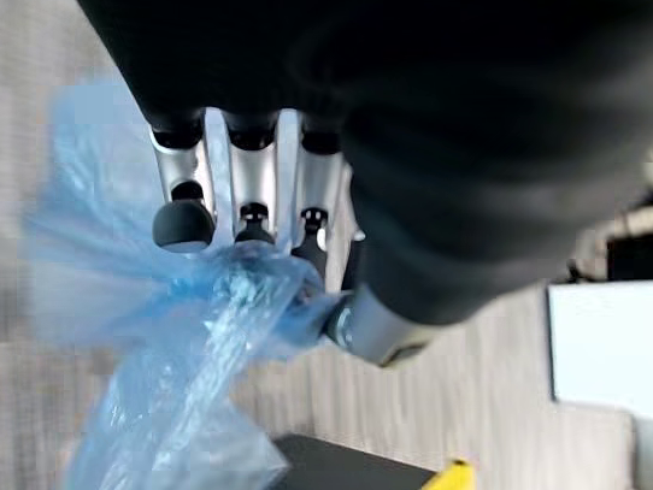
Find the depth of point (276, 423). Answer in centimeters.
About 77.8 cm
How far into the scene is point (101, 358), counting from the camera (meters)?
About 0.548 m
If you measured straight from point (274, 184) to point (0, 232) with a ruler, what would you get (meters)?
About 0.530 m
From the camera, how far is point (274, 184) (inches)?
About 6.2 in
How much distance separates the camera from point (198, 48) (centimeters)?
About 6.9 cm
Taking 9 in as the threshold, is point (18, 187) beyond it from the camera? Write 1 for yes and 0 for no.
1
